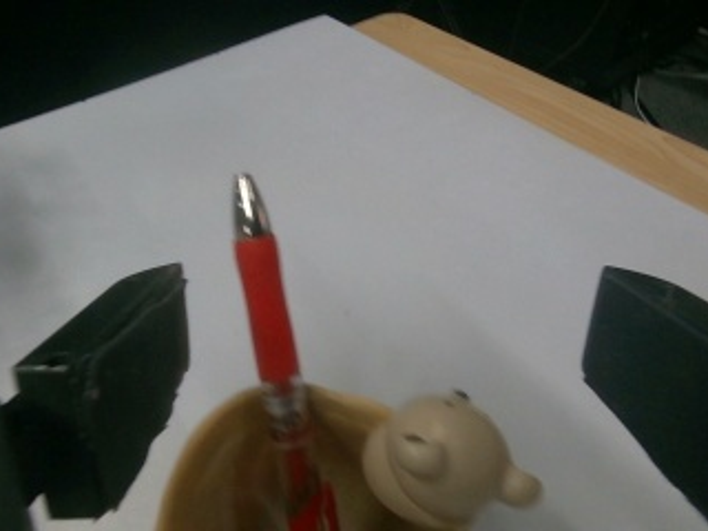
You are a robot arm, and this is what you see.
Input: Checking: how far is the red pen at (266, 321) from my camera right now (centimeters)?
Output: 12.2 centimeters
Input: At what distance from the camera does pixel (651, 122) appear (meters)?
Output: 1.467 meters
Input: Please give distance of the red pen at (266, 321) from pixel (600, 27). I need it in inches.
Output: 58.6 inches
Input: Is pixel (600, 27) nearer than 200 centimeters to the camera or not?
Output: yes
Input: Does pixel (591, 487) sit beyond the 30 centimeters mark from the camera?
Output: no
